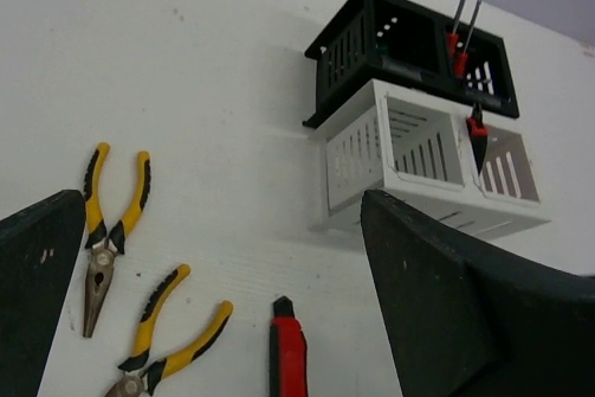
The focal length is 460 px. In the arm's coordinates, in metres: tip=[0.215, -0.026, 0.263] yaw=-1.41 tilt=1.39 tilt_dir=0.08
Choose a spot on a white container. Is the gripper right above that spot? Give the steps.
White container: at (369, 157)
Where the gripper would land: (110, 315)
Offset right in the image ~ 0.183 m
Offset up in the image ~ 0.119 m
Image right, in the arm's axes = (cos(yaw), sin(yaw)) = (cos(-1.41), sin(-1.41)) = (0.160, -0.987)
Image up, in the arm's axes = (-sin(yaw), cos(yaw)) = (0.987, 0.160)
Move = offset right * image right + offset up * image up = 0.183 * (0.160, -0.987) + 0.119 * (0.987, 0.160) = (0.147, -0.162) m
Goal = tip + move = (0.215, -0.026) + (0.147, -0.162) = (0.362, -0.188) m
Distance to move = sqrt(0.147**2 + (-0.162)**2) = 0.219 m
Lined up (within 0.02 m)? 0.219 >= 0.02, so no
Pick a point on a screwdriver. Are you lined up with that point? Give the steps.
Screwdriver: at (453, 38)
Where the gripper would land: (110, 315)
Offset right in the image ~ 0.304 m
Offset up in the image ~ 0.273 m
Image right, in the arm's axes = (cos(yaw), sin(yaw)) = (cos(-1.41), sin(-1.41)) = (0.160, -0.987)
Image up, in the arm's axes = (-sin(yaw), cos(yaw)) = (0.987, 0.160)
Move = offset right * image right + offset up * image up = 0.304 * (0.160, -0.987) + 0.273 * (0.987, 0.160) = (0.318, -0.256) m
Goal = tip + move = (0.215, -0.026) + (0.318, -0.256) = (0.533, -0.282) m
Distance to move = sqrt(0.318**2 + (-0.256)**2) = 0.408 m
Lined up (within 0.02 m)? 0.408 >= 0.02, so no
